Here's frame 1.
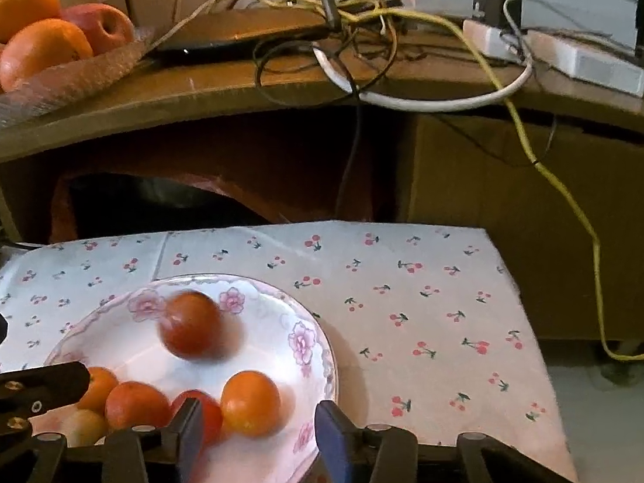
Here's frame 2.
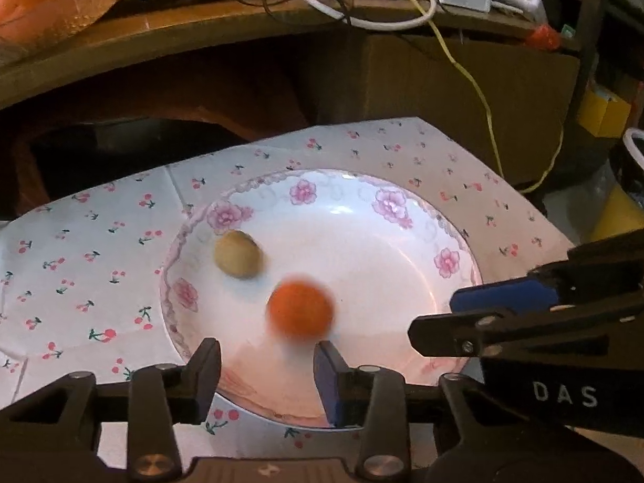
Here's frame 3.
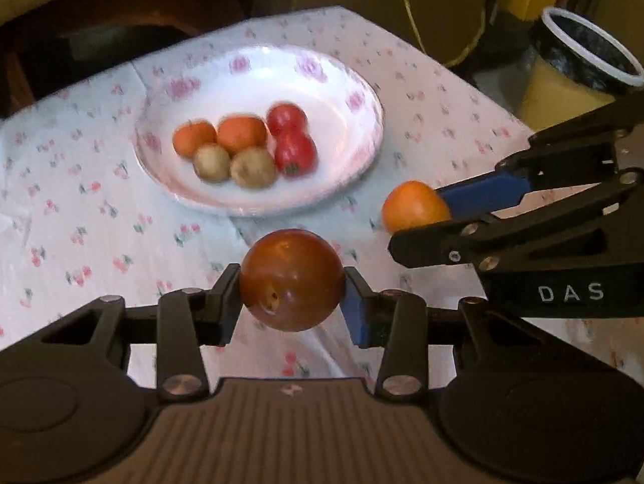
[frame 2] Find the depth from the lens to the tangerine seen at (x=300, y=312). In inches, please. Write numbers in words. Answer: Eight inches
